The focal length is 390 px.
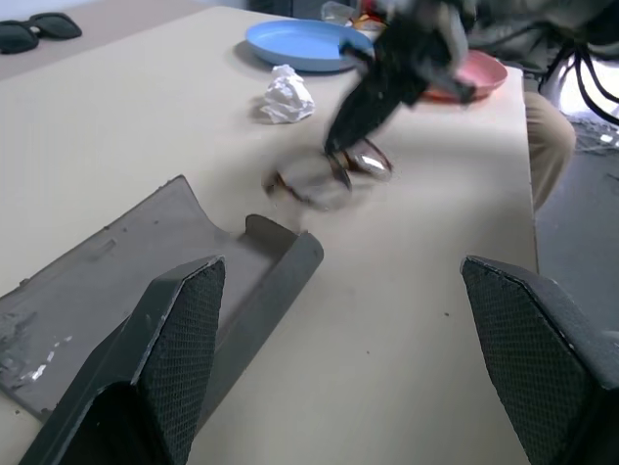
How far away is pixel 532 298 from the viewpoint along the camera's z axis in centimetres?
7.2

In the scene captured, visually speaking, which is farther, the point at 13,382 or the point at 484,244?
the point at 484,244

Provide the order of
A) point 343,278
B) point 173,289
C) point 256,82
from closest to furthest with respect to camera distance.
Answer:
point 173,289, point 343,278, point 256,82

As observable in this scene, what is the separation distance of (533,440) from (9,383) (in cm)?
21.9

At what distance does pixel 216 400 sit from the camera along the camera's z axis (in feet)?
0.60

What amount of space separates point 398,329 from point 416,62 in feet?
0.57

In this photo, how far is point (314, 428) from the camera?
18.1 cm

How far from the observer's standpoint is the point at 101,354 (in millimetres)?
61

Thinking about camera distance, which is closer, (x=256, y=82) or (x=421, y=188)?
(x=421, y=188)

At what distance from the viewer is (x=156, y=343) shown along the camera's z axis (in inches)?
2.45

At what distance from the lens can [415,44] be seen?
255mm

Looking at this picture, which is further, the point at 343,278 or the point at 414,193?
the point at 414,193

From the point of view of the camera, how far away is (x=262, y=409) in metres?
0.18

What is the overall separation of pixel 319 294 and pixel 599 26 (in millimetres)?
296

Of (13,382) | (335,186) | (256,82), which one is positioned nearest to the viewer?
(13,382)

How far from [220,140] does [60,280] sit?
0.20 meters

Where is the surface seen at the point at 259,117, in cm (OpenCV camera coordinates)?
(-5.4, -12.5, 42.2)

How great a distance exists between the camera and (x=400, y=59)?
0.859ft

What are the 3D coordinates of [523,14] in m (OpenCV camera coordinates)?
(0.161, -0.164, 0.289)

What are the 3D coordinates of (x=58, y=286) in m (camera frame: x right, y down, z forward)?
(-0.143, 0.031, 0.218)

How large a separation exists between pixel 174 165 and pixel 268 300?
186 millimetres

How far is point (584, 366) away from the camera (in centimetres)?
5.8

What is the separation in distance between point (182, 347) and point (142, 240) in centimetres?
20.4
